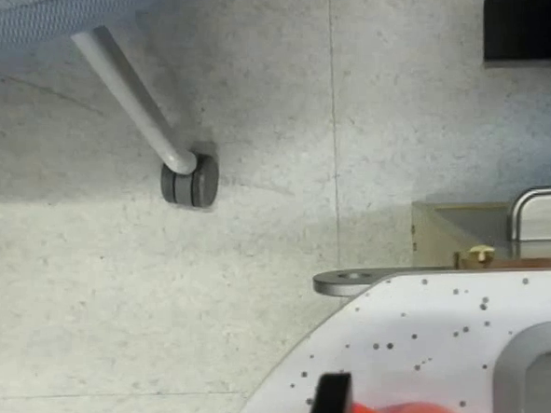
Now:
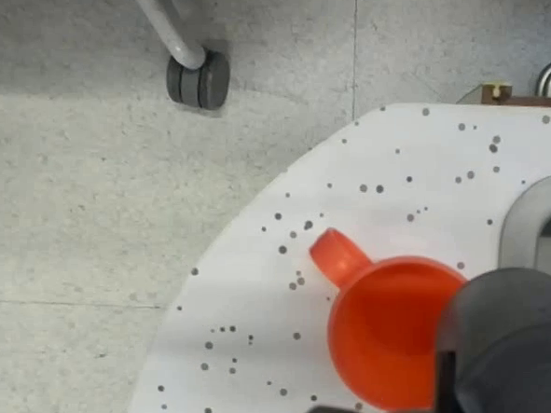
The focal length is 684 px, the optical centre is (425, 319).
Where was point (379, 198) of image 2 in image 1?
[390, 353]
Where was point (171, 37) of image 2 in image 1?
[164, 149]
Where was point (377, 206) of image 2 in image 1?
[388, 360]
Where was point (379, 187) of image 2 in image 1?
[390, 345]
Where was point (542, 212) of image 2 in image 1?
[528, 355]
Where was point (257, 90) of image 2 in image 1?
[245, 185]
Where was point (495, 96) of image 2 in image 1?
[481, 260]
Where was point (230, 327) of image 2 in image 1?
out of view
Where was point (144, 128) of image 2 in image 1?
[139, 226]
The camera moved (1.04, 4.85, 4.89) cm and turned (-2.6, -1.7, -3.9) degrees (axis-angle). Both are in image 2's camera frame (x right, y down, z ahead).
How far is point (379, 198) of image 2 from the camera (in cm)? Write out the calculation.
In image 1: (390, 353)
Lens distortion: small
Without the rotation = (390, 353) rotated by (2.6, 1.7, 3.9) degrees = (409, 320)
Shift in y = 320 − 198 = 122 px
Pixels from centre = 320 − 319 = 1 px
Depth = (focal length × move down − pixels from centre × move ahead) ÷ shift = (684 × 4.85 − 1 × 4.89) ÷ 122 = (3317.4 − 4.89) ÷ 122 = 3312.51 ÷ 122 = 27.2 cm
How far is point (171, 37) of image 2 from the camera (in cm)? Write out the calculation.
In image 1: (164, 149)
Lens distortion: small
Without the rotation = (164, 149) rotated by (2.6, 1.7, 3.9) degrees = (197, 101)
Shift in y = 101 − 37 = 64 px
Pixels from centre = 101 − 319 = -218 px
Depth = (focal length × move down − pixels from centre × move ahead) ÷ shift = (684 × 4.85 − (-218) × 4.89) ÷ 64 = (3317.4 − (-1066.02)) ÷ 64 = 4383.42 ÷ 64 = 68.5 cm
